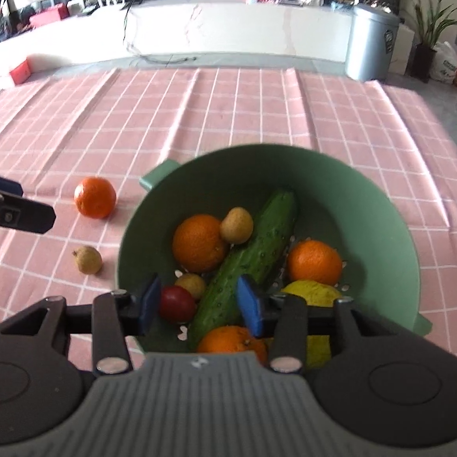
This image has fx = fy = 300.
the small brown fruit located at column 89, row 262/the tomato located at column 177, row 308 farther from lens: the small brown fruit
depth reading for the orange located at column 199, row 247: 217 mm
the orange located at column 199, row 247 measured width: 39 mm
